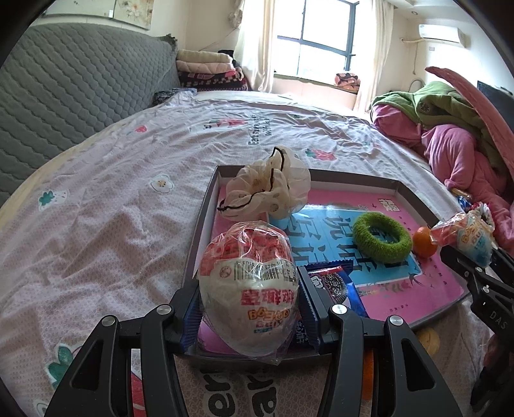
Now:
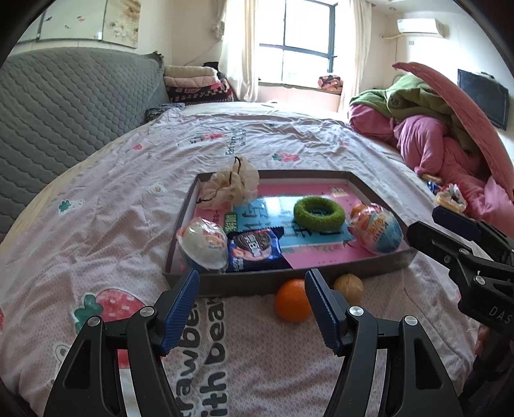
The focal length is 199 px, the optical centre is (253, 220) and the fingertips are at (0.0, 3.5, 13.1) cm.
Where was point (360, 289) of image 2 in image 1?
[438, 346]
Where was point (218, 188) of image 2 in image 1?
[252, 190]
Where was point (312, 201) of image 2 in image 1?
[372, 218]
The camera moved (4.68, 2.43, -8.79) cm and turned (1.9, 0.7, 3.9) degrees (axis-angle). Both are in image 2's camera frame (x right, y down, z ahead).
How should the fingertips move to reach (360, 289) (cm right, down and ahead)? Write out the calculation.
Match in image 1: (438, 346)
Lens distortion: too large to triangulate
Depth by eye ~ 16.4 cm
Right of the camera ~ 10.4 cm
Down from the camera ~ 6.7 cm
Offset = (right, down, depth) - fingertips = (10.4, 6.7, 16.4) - (0.0, 3.5, 13.1) = (10.4, 3.2, 3.3) cm
Between the fingers? no
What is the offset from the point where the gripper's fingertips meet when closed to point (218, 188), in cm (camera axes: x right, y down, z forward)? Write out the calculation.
Match in image 1: (252, 190)
Lens distortion: small
Without the rotation = (252, 190) rotated by (-1.9, -0.7, -3.9) degrees = (248, 197)
Disparity in x = 248 - 218 = 30 px
Pixels from centre = 248 - 253 = -5 px
Depth = (focal length * move right - pixels from centre * move ahead) / disparity = (199 * 4.68 - (-5) * (-8.79)) / 30 = (931.32 - 43.95) / 30 = 887.37 / 30 = 29.6 cm
Right of the camera ~ -5.4 cm
Down from the camera ~ -4.9 cm
Offset = (right, down, depth) - fingertips = (-5.4, -4.9, 29.6) - (0.0, 3.5, 13.1) = (-5.4, -8.4, 16.5) cm
Between the fingers? no
